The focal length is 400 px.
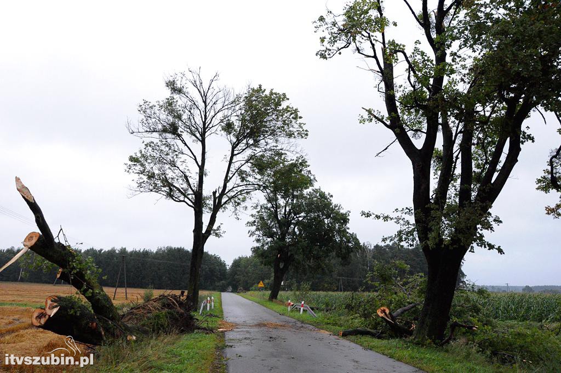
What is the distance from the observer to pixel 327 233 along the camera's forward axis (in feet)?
128

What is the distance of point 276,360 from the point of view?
873 centimetres

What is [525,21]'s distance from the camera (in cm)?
855

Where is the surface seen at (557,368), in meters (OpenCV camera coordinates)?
(6.02, 3.95, 8.72)

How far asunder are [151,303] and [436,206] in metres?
8.93

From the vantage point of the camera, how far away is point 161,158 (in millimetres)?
21719

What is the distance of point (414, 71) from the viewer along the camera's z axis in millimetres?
11734

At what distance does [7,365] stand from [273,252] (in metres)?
32.0

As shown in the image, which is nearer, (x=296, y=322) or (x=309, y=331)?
(x=309, y=331)

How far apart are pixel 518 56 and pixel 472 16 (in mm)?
1684

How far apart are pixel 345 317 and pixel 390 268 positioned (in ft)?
13.9

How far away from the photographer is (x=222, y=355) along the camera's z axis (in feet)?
30.4

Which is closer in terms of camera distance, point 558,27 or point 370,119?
point 558,27

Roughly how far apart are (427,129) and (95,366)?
10.3 metres

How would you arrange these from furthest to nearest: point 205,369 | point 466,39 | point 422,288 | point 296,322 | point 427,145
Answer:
point 296,322
point 422,288
point 427,145
point 466,39
point 205,369

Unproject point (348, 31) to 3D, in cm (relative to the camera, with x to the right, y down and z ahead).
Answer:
(210, -477, 1236)

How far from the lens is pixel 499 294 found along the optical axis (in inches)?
868

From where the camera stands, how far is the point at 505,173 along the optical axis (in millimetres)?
10562

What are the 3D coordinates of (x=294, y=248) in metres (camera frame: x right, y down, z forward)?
(1.33, 5.91, 38.12)

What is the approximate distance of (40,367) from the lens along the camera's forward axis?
7504mm

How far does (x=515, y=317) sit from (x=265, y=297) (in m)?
35.5

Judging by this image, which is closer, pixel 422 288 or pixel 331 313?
pixel 422 288

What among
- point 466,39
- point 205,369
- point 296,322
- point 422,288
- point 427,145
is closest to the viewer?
point 205,369
